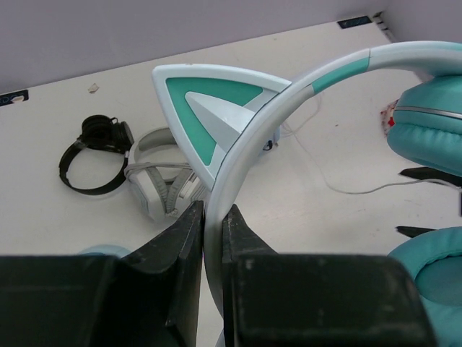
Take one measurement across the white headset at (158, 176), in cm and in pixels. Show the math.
True size ≈ 10.7 cm
Opposite edges: (133, 192), (182, 162)
Apparent size = sqrt((182 - 133)^2 + (192 - 162)^2) = 57 px
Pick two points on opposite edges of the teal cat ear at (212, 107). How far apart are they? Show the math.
True size ≈ 3.9 cm
Opposite edges: (158, 66), (242, 130)
Apparent size = sqrt((242 - 158)^2 + (130 - 66)^2) = 106 px
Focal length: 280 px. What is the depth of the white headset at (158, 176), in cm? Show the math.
Depth = focal length * true size / apparent size = 280 * 10.7 / 57 = 52.6 cm
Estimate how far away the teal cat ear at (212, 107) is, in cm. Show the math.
Depth = focal length * true size / apparent size = 280 * 3.9 / 106 = 10.3 cm
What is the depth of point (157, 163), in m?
0.523
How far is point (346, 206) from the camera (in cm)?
60.5
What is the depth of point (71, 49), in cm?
65.1
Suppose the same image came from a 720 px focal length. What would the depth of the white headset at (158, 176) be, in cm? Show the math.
Depth = focal length * true size / apparent size = 720 * 10.7 / 57 = 135.2 cm
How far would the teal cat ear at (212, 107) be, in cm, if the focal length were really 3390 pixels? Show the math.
Depth = focal length * true size / apparent size = 3390 * 3.9 / 106 = 124.7 cm
